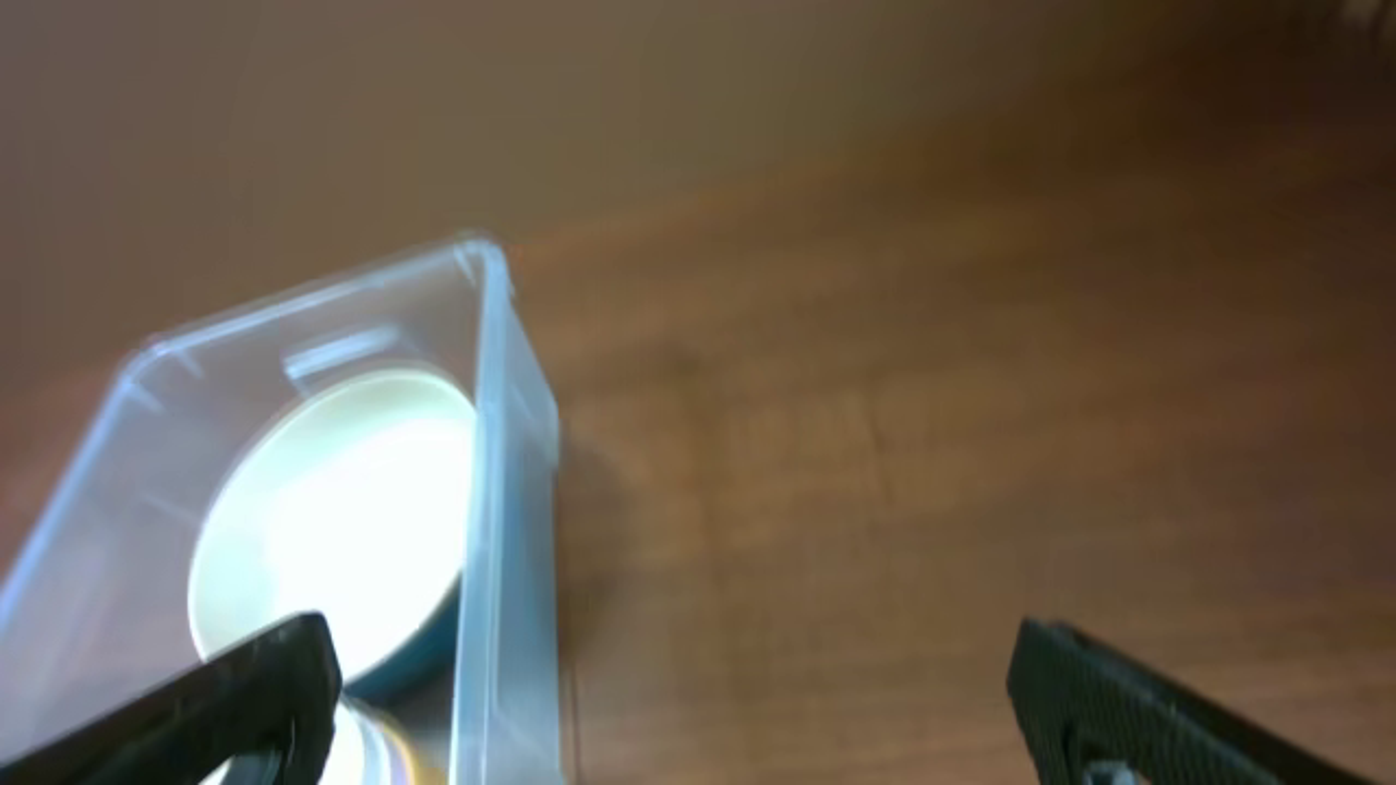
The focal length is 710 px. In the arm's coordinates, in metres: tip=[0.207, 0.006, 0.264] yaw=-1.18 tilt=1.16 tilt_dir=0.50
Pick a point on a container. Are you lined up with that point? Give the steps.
Container: pixel (419, 315)
Going straight down, the gripper lands: below the picture
Gap right in the picture ≈ -0.234 m
Gap up in the picture ≈ 0.313 m
Picture right, in the arm's axes = (cos(yaw), sin(yaw)) = (cos(-1.18), sin(-1.18)) = (0.381, -0.925)
Picture up, in the arm's axes = (-sin(yaw), cos(yaw)) = (0.925, 0.381)
Move = gap right × picture right + gap up × picture up = -0.234 × (0.381, -0.925) + 0.313 × (0.925, 0.381) = (0.200, 0.336) m
Target = tip + move = (0.207, 0.006) + (0.200, 0.336) = (0.407, 0.342) m
Distance to move = √(0.200² + 0.336²) = 0.391 m
Lined up (within 0.02 m)? 0.391 ≥ 0.02, so no
